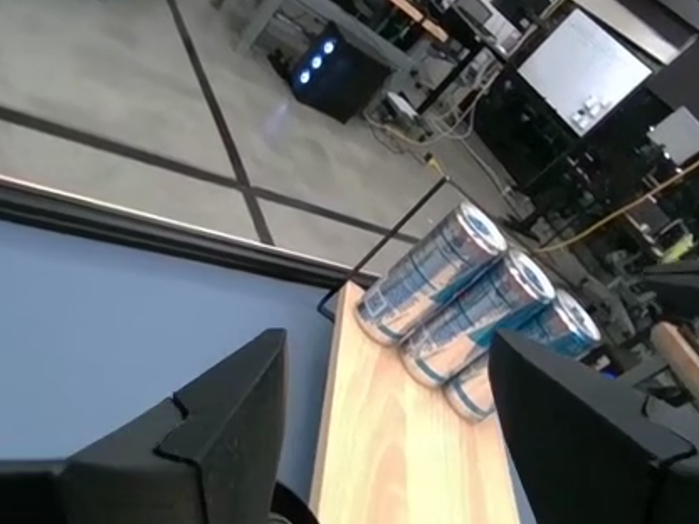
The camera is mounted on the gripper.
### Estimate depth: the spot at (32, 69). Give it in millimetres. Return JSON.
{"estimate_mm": 1800}

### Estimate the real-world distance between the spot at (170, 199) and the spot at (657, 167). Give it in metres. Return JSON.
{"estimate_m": 2.759}

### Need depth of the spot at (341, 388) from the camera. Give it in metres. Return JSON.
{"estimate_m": 0.411}

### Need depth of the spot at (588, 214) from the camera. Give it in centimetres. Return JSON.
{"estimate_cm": 337.1}

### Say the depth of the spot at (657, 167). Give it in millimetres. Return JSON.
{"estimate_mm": 3169}

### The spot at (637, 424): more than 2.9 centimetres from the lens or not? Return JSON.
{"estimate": true}

